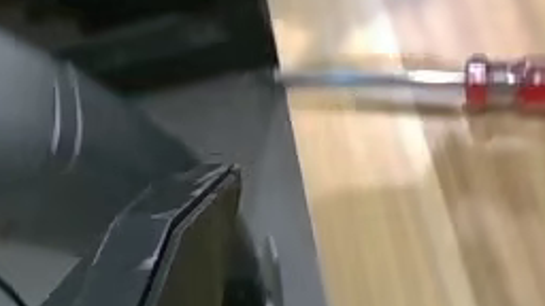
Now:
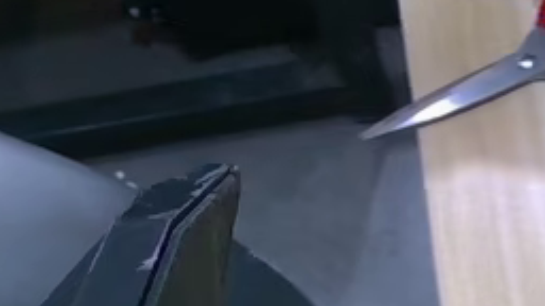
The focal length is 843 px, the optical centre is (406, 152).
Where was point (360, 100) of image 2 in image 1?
[245, 53]
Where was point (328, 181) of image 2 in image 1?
[223, 130]
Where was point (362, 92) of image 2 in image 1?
[246, 44]
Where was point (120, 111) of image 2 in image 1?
hidden
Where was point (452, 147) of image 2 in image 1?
out of view
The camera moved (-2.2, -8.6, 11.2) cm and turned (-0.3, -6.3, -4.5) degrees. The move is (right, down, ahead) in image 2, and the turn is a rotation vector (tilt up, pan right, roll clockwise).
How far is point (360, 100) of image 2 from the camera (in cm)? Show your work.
In image 1: (245, 53)
Lens distortion: small
Without the rotation = (245, 53) rotated by (0.3, 6.3, 4.5) degrees = (348, 41)
Disparity in y = 41 − 100 = -59 px
Pixels from centre = 41 − 152 = -111 px
Depth = (focal length × move down − pixels from centre × move ahead) / disparity = (843 × (-8.6) − (-111) × 11.2) / (-59) = (-7249.8 − (-1243.2)) / (-59) = -6006.6 / (-59) = 101.8 cm
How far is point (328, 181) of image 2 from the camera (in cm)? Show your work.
In image 1: (223, 130)
Lens distortion: small
Without the rotation = (223, 130) rotated by (0.3, 6.3, 4.5) degrees = (320, 116)
Disparity in y = 116 − 181 = -65 px
Pixels from centre = 116 − 152 = -36 px
Depth = (focal length × move down − pixels from centre × move ahead) / disparity = (843 × (-8.6) − (-36) × 11.2) / (-65) = (-7249.8 − (-403.2)) / (-65) = -6846.6 / (-65) = 105.3 cm
